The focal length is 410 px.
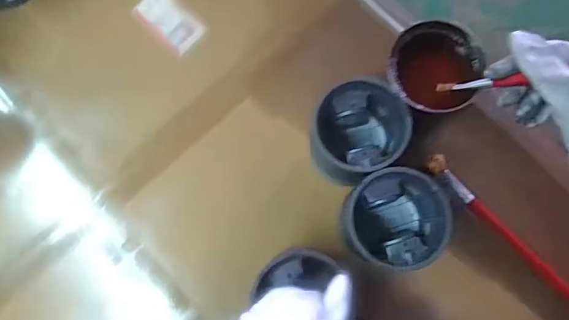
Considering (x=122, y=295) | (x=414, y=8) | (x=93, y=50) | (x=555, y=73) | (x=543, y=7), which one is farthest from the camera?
(x=543, y=7)

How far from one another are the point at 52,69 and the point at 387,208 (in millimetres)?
460

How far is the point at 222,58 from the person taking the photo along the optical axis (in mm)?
600

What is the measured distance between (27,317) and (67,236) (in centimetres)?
10.6

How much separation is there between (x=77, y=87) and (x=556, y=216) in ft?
2.01

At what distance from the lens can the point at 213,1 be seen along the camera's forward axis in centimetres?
59.8

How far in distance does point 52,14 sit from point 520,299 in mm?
677

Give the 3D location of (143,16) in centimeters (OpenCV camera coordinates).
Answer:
(-18.0, -18.2, 52.2)

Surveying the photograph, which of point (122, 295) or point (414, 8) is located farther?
point (414, 8)

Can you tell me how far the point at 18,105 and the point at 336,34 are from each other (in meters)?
0.41

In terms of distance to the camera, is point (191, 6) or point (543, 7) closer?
point (191, 6)

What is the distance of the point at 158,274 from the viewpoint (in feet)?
1.54

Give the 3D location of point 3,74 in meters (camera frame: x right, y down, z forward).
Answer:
(-0.366, -0.111, 0.535)

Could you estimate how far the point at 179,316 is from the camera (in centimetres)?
46.4

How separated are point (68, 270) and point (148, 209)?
11.6 centimetres

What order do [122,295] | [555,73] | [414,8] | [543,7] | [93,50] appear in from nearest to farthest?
1. [555,73]
2. [122,295]
3. [93,50]
4. [414,8]
5. [543,7]

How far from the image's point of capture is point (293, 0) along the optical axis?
518mm

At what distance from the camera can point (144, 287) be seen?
468 millimetres

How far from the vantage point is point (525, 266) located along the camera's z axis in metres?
0.45

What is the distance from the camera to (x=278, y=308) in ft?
0.93

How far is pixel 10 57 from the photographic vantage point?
53.6cm

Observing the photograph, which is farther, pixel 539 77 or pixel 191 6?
pixel 191 6

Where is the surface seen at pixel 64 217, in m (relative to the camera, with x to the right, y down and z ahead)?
(-0.261, 0.069, 0.487)
